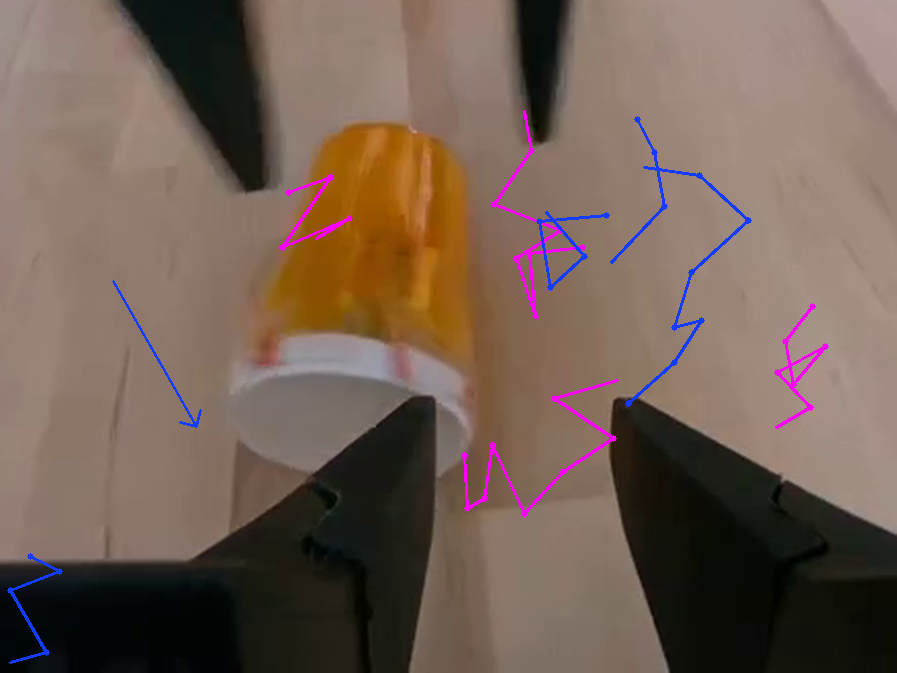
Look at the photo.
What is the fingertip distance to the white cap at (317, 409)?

The gap is 35 mm.

